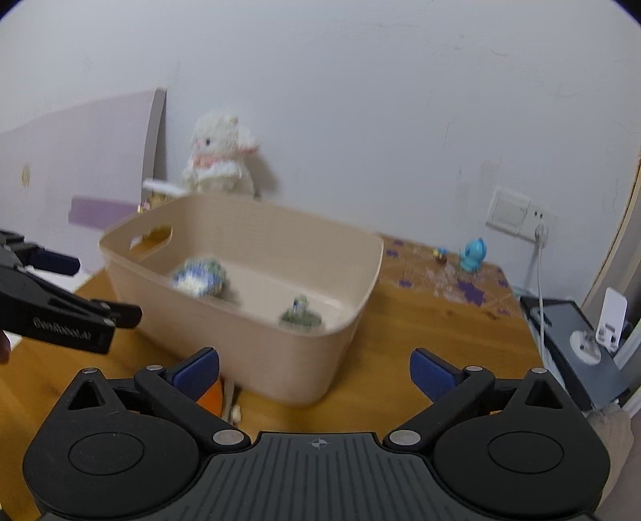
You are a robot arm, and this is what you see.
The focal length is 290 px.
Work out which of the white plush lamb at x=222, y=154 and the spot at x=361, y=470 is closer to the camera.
the spot at x=361, y=470
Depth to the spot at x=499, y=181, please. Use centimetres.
52 centimetres
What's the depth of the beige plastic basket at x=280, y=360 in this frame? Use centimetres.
23 centimetres
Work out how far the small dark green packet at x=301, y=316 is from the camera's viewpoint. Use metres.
0.36 metres
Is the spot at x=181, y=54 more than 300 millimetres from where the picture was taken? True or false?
true
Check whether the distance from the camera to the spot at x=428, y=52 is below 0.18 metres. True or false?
false
